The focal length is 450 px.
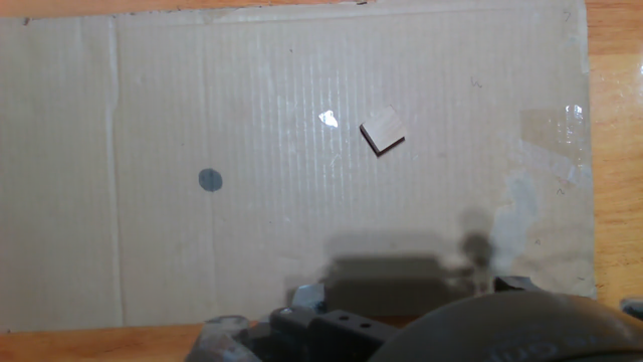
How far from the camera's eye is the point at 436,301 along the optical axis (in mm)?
419

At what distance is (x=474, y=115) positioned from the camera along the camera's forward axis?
0.416 meters

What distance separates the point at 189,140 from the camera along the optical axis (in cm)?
41.8

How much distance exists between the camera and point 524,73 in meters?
0.416

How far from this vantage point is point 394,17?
0.416 meters

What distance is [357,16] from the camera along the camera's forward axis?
41.6 centimetres

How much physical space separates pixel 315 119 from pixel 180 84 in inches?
5.03

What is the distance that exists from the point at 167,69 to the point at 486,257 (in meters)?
0.339

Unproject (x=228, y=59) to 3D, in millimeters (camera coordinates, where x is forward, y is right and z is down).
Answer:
(417, -91, -113)

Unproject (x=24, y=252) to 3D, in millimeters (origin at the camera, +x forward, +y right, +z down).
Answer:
(417, -278, 63)

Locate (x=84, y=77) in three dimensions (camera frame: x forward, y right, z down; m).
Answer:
(0.416, -0.221, -0.096)

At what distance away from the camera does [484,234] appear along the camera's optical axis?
1.372ft

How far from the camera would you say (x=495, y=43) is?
416 mm

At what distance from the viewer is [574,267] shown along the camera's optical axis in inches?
16.56

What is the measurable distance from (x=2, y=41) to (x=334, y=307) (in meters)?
0.387

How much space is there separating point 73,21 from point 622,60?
50.2 cm

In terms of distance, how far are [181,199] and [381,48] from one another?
22.9 cm

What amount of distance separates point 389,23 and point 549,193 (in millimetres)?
213
